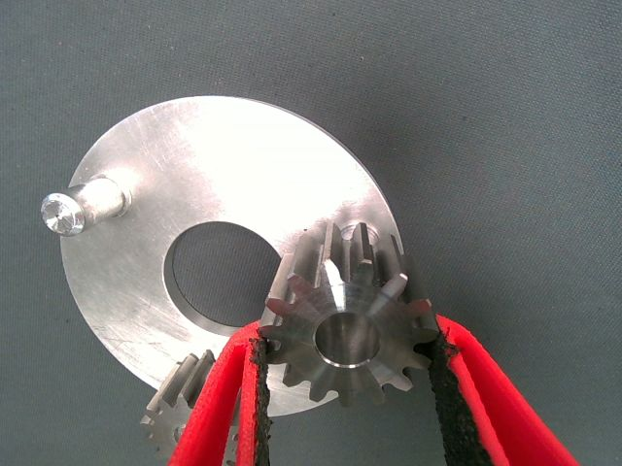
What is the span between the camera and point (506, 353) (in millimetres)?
155

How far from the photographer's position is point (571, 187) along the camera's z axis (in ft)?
0.421

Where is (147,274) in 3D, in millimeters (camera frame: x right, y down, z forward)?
(-68, 14, 152)

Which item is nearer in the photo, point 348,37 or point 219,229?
point 348,37

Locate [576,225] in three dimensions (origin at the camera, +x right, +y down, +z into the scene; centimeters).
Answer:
(9.5, -0.5, 13.3)

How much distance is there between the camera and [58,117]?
13.5cm

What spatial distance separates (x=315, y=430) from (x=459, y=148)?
0.468 feet

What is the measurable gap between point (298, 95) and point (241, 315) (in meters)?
0.091

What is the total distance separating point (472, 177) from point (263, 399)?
3.96 inches

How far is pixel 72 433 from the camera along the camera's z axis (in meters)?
0.196

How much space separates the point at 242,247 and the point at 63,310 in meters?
0.092

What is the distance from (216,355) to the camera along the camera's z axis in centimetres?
16.2

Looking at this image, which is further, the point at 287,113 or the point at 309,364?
the point at 287,113

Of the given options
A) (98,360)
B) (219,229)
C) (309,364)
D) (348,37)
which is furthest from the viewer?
(98,360)

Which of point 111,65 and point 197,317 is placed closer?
point 111,65

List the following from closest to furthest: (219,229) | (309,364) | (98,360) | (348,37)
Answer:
(309,364) < (348,37) < (219,229) < (98,360)

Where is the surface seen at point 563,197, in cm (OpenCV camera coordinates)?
(8.7, -1.5, 13.0)

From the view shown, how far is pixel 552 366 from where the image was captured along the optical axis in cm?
15.6

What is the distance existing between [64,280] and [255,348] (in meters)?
0.124

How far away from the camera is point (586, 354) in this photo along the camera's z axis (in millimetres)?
152

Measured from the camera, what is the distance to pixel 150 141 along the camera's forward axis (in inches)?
5.17

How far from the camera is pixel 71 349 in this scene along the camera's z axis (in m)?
0.175

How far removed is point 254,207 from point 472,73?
85 millimetres
